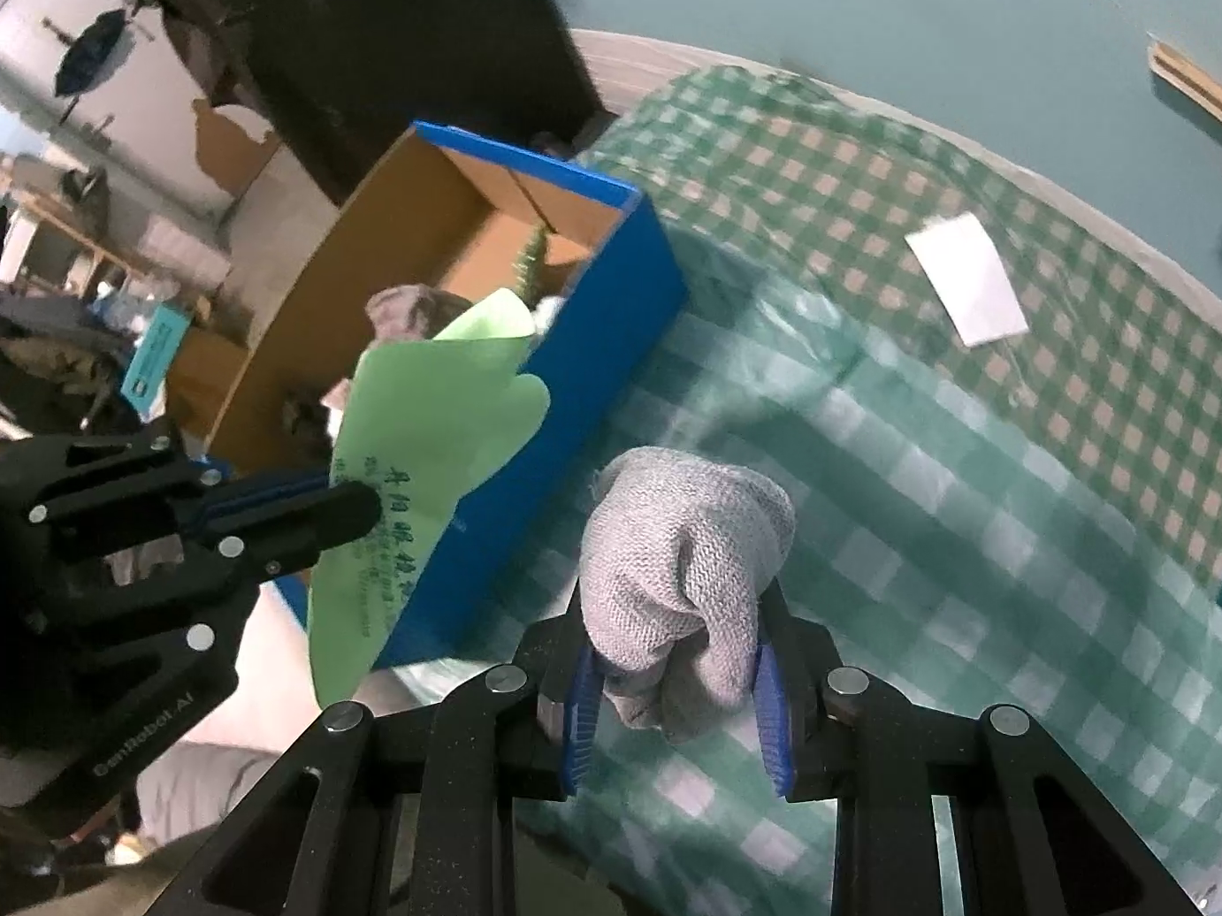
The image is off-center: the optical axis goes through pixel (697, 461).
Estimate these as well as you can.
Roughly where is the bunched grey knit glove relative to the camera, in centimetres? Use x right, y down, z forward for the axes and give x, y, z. [0.2, 1.8, 8.8]
